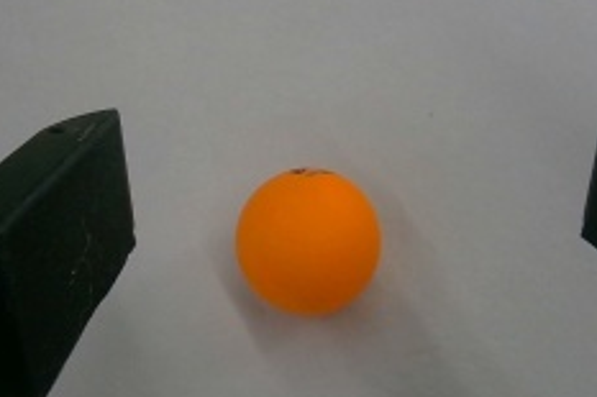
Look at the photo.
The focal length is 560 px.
Width-wise, the orange ball comes in at 0.038m.
